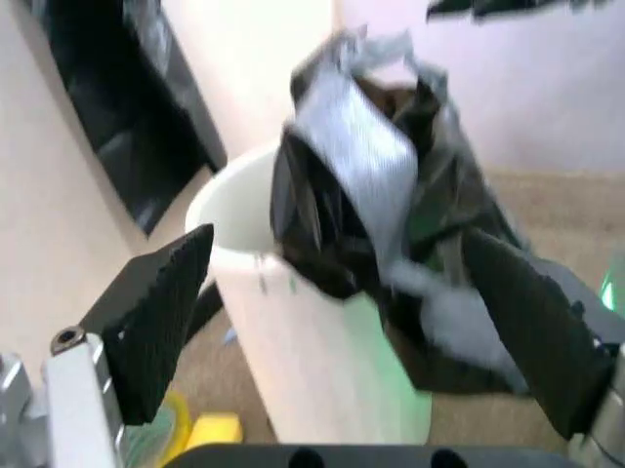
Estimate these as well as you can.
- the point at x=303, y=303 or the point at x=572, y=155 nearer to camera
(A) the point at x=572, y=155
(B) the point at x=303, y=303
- (B) the point at x=303, y=303
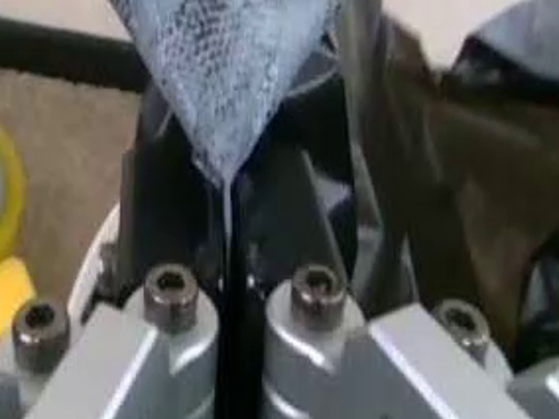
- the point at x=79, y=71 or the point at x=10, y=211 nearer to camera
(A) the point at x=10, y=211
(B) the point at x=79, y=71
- (A) the point at x=10, y=211
